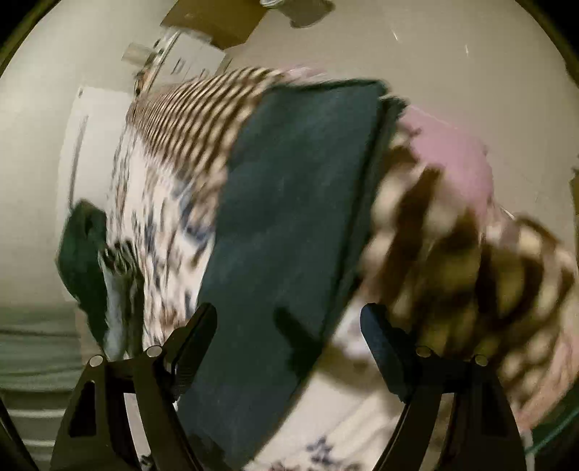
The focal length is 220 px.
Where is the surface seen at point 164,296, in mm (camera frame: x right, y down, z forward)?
(-151, 65, 241)

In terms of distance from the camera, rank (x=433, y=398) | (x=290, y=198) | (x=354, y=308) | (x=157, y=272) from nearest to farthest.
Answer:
1. (x=433, y=398)
2. (x=354, y=308)
3. (x=290, y=198)
4. (x=157, y=272)

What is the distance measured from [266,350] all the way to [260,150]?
11.9cm

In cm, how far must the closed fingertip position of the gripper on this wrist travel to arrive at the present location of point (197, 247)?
9.2

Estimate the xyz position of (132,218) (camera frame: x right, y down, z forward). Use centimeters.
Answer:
(-32.9, -5.6, 39.5)

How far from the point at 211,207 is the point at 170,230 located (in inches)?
3.69

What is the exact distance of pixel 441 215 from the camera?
0.067 meters

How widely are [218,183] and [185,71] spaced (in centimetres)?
127.3

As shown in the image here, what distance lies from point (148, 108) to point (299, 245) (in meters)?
0.617

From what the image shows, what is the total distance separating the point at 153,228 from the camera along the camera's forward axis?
267 mm

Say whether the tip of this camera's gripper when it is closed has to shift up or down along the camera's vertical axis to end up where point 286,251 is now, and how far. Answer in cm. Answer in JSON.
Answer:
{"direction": "up", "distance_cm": 3.3}

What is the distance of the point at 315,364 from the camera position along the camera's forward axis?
100mm

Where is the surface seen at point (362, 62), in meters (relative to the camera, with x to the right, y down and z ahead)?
(0.260, -0.615, 0.530)

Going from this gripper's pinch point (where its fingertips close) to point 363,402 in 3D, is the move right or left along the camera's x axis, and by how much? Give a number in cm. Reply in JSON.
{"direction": "right", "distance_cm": 3.7}

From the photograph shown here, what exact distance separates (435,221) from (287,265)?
0.072 meters

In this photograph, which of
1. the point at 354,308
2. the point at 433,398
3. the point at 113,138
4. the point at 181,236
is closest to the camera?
the point at 433,398

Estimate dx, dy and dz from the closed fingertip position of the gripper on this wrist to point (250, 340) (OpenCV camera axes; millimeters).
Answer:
(-23, 23, 1)

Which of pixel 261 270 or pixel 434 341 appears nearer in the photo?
pixel 434 341

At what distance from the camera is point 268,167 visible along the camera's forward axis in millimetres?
119

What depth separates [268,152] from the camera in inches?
4.71

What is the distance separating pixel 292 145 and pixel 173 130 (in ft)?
0.721

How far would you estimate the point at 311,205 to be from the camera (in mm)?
102

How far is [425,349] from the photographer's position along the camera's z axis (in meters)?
0.062

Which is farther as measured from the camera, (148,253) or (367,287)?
(148,253)

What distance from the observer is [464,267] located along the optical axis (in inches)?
2.39

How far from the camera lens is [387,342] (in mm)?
68

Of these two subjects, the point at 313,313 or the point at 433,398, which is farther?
the point at 313,313
